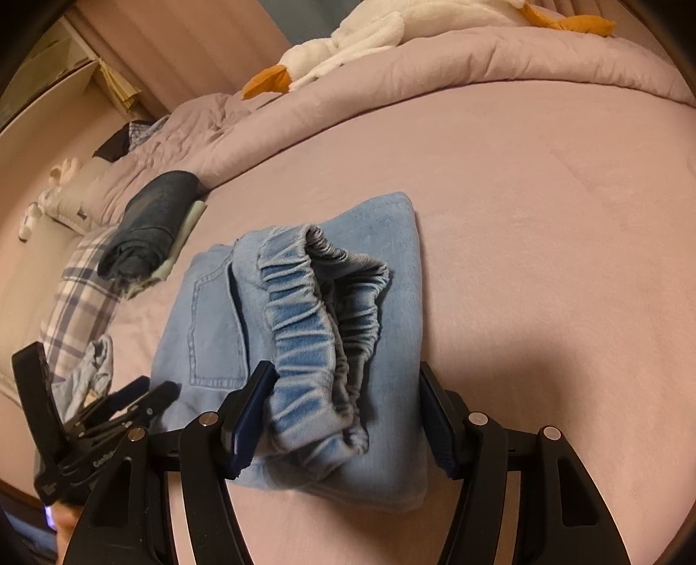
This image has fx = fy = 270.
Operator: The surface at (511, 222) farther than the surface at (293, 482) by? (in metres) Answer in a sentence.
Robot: The front-to-back separation from the surface at (293, 482) back to the surface at (511, 222) is 0.043 meters.
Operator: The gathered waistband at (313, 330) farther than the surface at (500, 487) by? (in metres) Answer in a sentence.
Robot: The front-to-back separation from the surface at (500, 487) back to the gathered waistband at (313, 330) is 0.055 meters.
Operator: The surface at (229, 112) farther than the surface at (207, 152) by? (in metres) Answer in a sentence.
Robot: The front-to-back separation from the surface at (207, 152) back to the surface at (229, 112) is 0.333 meters.
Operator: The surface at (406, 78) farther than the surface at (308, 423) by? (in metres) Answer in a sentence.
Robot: The front-to-back separation from the surface at (308, 423) back to the surface at (406, 78) is 0.187 meters.
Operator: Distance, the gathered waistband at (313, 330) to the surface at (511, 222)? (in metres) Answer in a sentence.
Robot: The actual distance between the gathered waistband at (313, 330) and the surface at (511, 222) is close to 0.133 meters.
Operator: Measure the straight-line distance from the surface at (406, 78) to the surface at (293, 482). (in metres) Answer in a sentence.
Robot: The actual distance between the surface at (406, 78) and the surface at (293, 482) is close to 0.433 meters.
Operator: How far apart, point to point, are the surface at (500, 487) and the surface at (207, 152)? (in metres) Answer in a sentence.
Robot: In the real scene, the surface at (500, 487) and the surface at (207, 152) are separated by 0.602 meters, point to point.
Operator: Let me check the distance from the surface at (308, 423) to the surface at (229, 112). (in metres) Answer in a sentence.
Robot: From the surface at (308, 423) to the surface at (229, 112) it is 1.090 meters.
